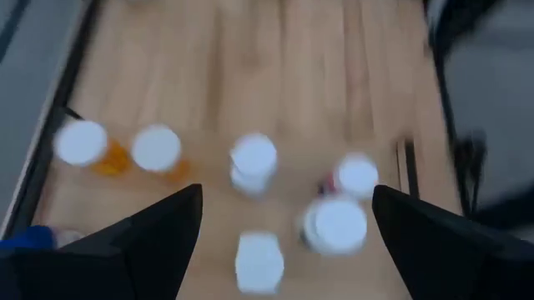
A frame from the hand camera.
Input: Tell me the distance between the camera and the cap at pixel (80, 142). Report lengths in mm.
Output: 258
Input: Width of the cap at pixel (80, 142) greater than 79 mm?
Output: No
